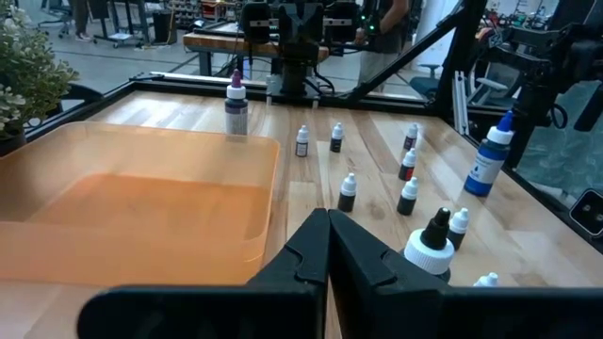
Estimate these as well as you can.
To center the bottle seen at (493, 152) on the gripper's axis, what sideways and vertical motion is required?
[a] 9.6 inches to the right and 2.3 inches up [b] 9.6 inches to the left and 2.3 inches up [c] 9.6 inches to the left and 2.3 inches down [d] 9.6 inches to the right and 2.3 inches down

[d] 9.6 inches to the right and 2.3 inches down

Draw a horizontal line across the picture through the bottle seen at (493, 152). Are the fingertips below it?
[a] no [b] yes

[b] yes

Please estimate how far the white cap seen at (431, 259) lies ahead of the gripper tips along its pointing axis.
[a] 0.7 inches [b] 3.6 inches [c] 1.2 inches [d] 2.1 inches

[d] 2.1 inches

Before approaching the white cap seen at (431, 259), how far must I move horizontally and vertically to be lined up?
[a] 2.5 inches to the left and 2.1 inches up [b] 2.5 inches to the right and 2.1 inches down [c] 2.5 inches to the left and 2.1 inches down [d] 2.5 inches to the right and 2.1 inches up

[b] 2.5 inches to the right and 2.1 inches down

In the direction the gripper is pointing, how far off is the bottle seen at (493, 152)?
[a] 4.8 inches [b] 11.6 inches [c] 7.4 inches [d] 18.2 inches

[b] 11.6 inches

